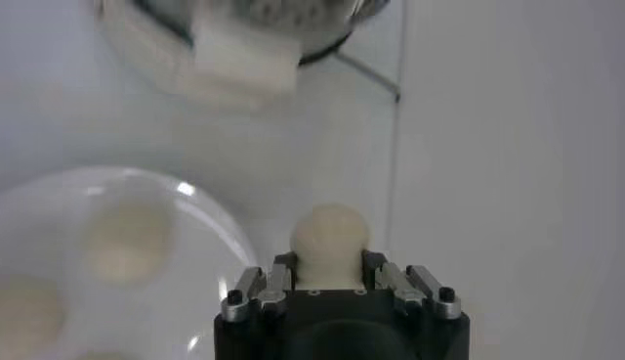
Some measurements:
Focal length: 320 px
[request] From the camera, how far is pixel column 77, row 212? Answer in meters. A rough figure will do. Format: JSON
[reply] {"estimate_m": 0.33}
[request] Estimate, in the real 3D scene, the distance from pixel column 50, row 226 to pixel column 457, row 183. Answer in meters. A rough figure will do. Format: JSON
[reply] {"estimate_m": 0.61}
[request] Compared to pixel column 50, row 226, how much farther from the lens is pixel column 524, row 250? Answer in meters. A rough figure will do. Format: JSON
[reply] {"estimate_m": 0.37}
[request] Checking: how far is pixel column 454, row 246 from my camera right now? Answer in meters. A rough figure will do. Format: JSON
[reply] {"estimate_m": 0.58}
[request] Range to pixel column 449, row 113? Answer in meters. A rough figure will do. Format: JSON
[reply] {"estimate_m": 0.62}
[request] What is the distance between pixel column 77, row 212 and pixel column 452, row 214, measured point to point? Answer in meters. A rough figure will do. Format: JSON
[reply] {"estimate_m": 0.56}
